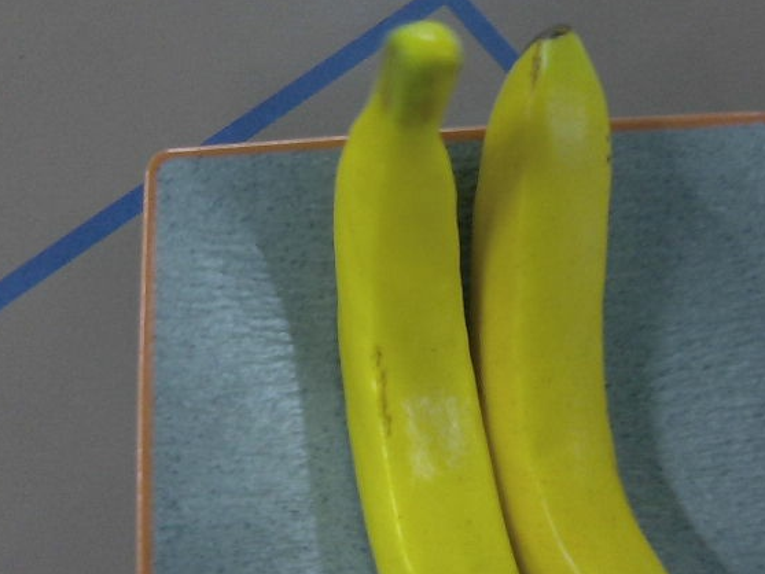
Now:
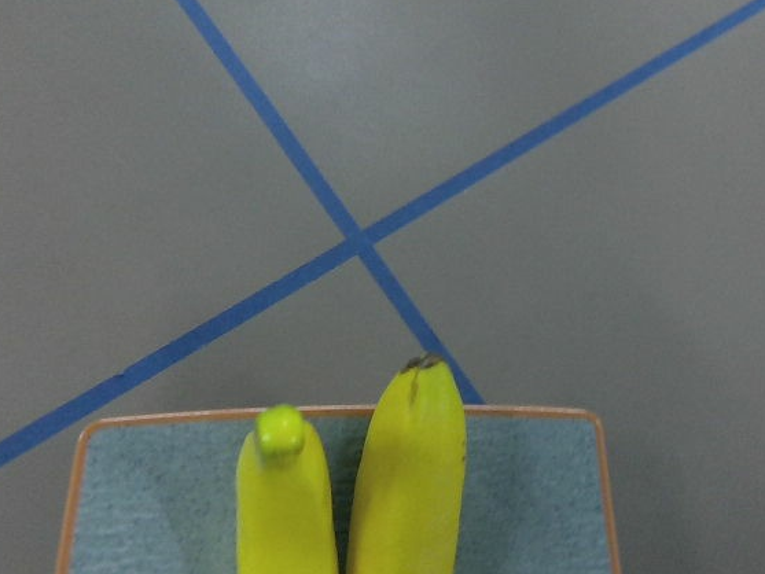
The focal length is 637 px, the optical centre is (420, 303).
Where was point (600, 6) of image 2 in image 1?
out of view
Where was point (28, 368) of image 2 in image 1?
[76, 160]
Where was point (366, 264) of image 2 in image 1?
[456, 13]
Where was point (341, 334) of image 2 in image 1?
hidden
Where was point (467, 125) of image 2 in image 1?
out of view
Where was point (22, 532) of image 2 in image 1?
[93, 337]
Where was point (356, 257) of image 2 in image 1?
[444, 7]
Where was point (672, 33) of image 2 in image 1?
out of view
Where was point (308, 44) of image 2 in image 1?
out of view
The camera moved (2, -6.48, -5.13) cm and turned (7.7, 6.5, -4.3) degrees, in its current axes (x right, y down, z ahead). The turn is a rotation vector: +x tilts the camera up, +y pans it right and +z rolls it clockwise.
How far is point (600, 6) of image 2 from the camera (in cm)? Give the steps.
In image 1: out of view, so can't triangulate
Depth ≈ 43.0 cm
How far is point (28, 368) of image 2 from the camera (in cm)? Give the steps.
In image 1: (76, 160)
Lens distortion: small
With the camera's turn undone = (76, 160) rotated by (-7.7, -6.5, 4.3) degrees = (-4, 212)
Shift in y = 212 - 368 = -156 px
Pixels from centre = 212 - 303 = -91 px
Depth = (focal length * move down - pixels from centre * move ahead) / shift = (637 * (-6.48) - (-91) * (-5.13)) / (-156) = (-4127.76 - 466.83) / (-156) = -4594.59 / (-156) = 29.5 cm
